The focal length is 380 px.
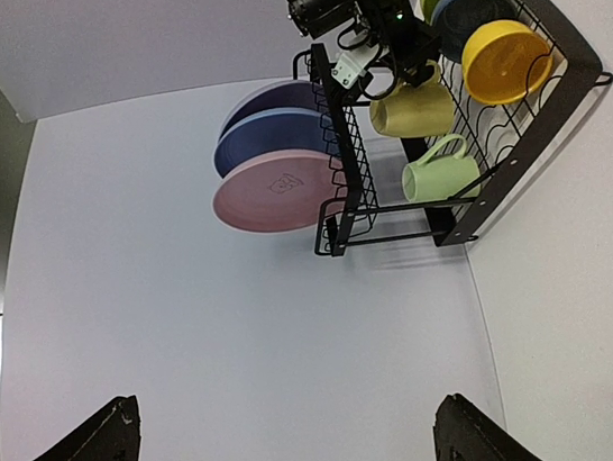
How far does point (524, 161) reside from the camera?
38.7 centimetres

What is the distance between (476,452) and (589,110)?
0.394 metres

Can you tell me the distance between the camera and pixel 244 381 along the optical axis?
0.577 meters

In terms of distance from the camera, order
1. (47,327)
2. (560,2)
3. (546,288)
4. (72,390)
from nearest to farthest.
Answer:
(560,2) → (546,288) → (72,390) → (47,327)

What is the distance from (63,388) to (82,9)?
28.54 inches

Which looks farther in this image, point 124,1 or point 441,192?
point 124,1

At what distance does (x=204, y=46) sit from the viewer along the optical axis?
748mm

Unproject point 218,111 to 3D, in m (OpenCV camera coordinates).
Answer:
(-0.196, -0.266, 0.818)

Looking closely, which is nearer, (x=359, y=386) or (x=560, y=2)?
(x=560, y=2)

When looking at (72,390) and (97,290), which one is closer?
(72,390)

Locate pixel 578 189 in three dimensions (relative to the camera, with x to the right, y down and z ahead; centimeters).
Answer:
(30.3, -4.4, 35.3)

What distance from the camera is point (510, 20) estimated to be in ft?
1.064

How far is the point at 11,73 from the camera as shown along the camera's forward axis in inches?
26.13

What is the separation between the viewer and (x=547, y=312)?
428 mm

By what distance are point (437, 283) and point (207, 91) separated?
65.7 cm

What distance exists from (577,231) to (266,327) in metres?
0.479

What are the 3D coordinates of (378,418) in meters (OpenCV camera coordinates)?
(0.118, 0.299, 0.558)

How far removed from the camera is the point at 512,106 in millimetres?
425

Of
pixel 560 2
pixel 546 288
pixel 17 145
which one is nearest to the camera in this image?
pixel 560 2

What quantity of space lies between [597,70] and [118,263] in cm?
76.0

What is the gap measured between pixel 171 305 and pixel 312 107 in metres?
0.402

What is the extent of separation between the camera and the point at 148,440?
0.524 meters

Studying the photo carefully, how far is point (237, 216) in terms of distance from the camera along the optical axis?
53.1 cm
